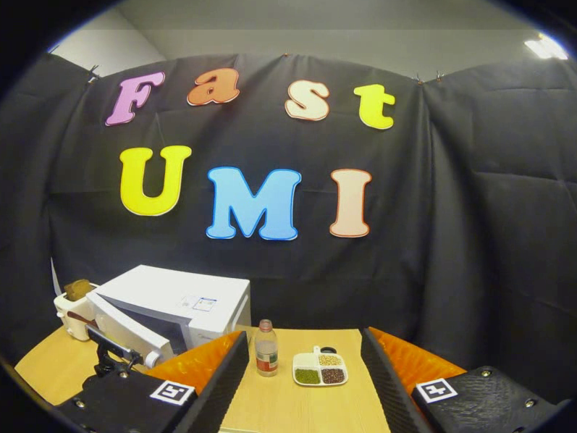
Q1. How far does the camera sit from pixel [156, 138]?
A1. 796 mm

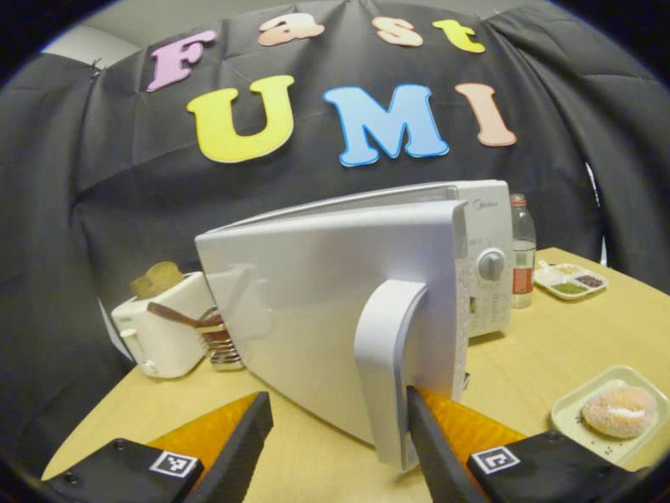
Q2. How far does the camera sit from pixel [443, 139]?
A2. 775 mm

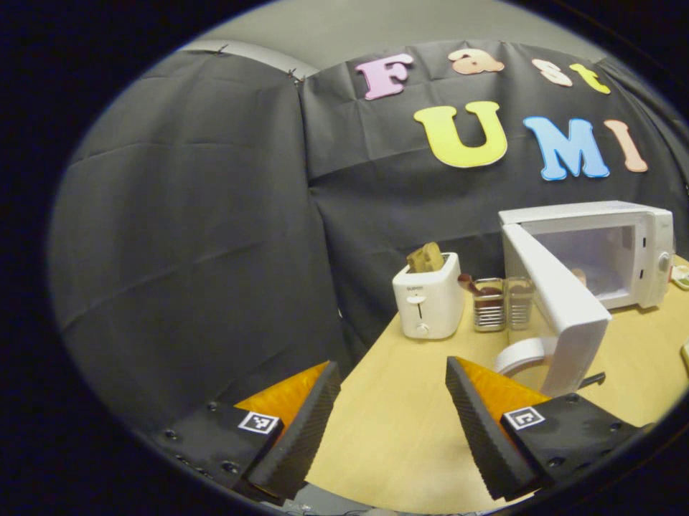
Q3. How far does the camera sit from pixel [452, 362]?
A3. 121 mm

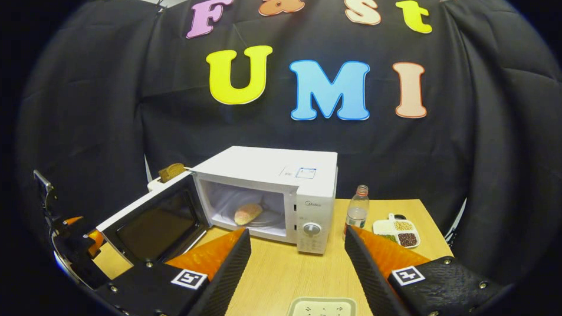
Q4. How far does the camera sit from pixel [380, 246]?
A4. 99 mm

